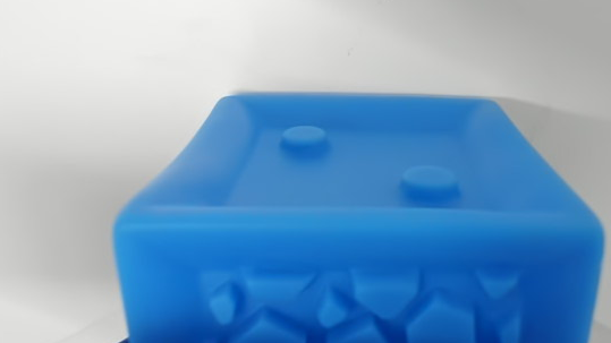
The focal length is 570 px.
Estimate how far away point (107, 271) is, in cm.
12.4
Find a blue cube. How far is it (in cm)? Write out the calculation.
Position in the image: (357, 245)
Opposite edges: (116, 242), (602, 242)
Size in the image = 602 − 116 = 486 px
True size ≈ 5.7 cm
Depth = focal length × true size ÷ size in the image = 570 × 5.7 ÷ 486 = 6.7 cm
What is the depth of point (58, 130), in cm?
11.5
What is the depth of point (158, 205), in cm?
6.9
